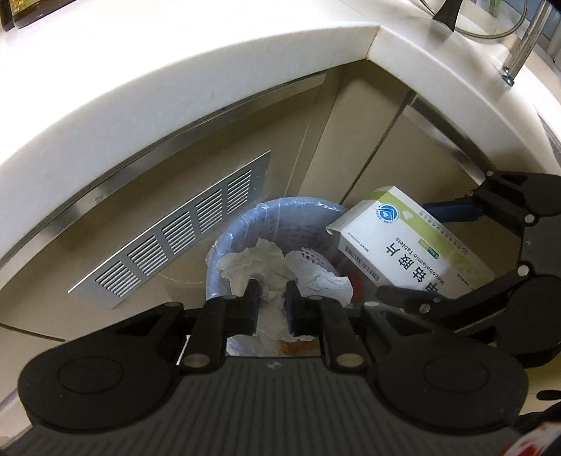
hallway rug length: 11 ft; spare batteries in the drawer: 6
Q1. Let me know the depth of the tabletop at (175, 87). Use centimeters.
A1. Around 9.5 cm

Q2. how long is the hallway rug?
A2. the hallway rug is 11 ft long.

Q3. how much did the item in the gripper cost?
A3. i can't tell what it cost from the photo.

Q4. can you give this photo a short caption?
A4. robot gripper holding something over a bin

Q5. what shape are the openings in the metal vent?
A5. long, thin slots

